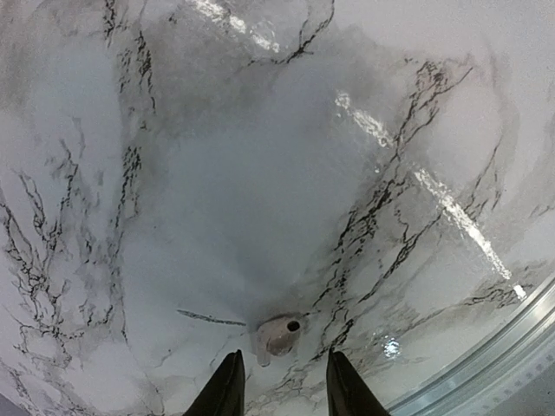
Depth reading at the point at (397, 33)? Round it.
Answer: 0.07m from the camera.
What is the distance between the camera and the point at (360, 253)? Round it.
Answer: The point at (360, 253) sits about 0.10m away.
ok so the point at (82, 203) and the point at (228, 400), which one is further away from the camera in this shot
Answer: Farther: the point at (82, 203)
Range to the point at (370, 152)? Round it.
Answer: The depth is 0.08m.
How far does the point at (94, 52) lie from the point of view of this shot? Round it.
Answer: Approximately 0.07m.
